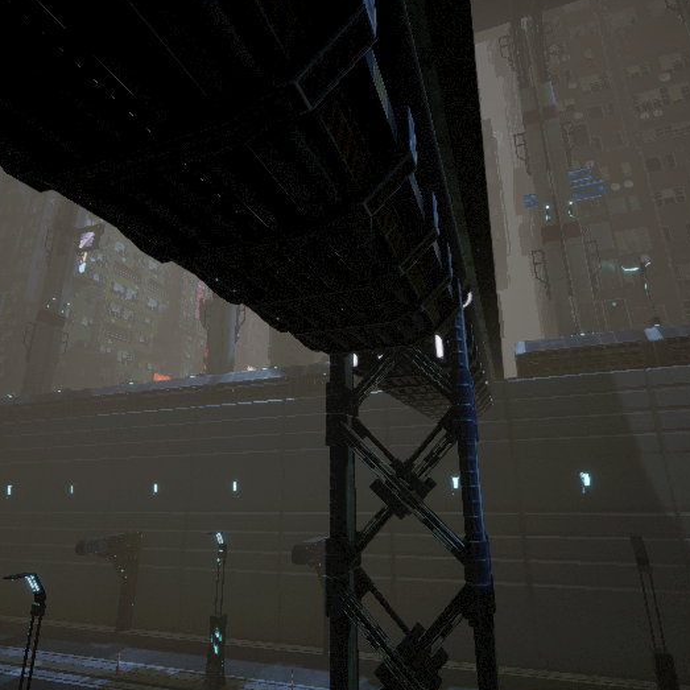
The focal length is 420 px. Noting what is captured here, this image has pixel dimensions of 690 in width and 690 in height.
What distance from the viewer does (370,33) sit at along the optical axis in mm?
2754

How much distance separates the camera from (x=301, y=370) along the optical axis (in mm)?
25572

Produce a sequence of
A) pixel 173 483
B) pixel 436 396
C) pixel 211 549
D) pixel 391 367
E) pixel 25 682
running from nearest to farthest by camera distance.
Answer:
pixel 391 367, pixel 436 396, pixel 25 682, pixel 211 549, pixel 173 483

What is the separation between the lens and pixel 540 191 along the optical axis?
26.4 meters

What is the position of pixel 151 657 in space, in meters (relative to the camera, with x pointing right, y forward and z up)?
(-8.79, 19.98, -14.32)

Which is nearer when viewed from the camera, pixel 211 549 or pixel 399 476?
pixel 399 476

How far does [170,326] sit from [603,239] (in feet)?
199

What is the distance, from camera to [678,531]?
637 inches

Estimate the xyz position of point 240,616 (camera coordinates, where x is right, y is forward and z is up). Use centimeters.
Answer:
(-525, 2205, -1392)

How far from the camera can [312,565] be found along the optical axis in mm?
18796

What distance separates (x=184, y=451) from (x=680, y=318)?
33497 mm

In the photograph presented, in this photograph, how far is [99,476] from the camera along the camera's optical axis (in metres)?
27.8

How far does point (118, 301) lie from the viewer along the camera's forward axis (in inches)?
2359

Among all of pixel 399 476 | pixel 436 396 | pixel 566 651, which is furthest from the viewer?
pixel 566 651

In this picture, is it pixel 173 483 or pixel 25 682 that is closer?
pixel 25 682

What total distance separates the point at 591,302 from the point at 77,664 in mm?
31356

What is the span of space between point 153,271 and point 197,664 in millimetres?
58636

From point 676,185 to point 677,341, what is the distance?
62.0ft

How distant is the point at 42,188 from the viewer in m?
3.59

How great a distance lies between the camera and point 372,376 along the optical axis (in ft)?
31.0

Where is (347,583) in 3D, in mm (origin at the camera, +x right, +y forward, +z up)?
(76, 8034, -4528)

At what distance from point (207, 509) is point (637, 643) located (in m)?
21.2

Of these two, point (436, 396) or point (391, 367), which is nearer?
point (391, 367)
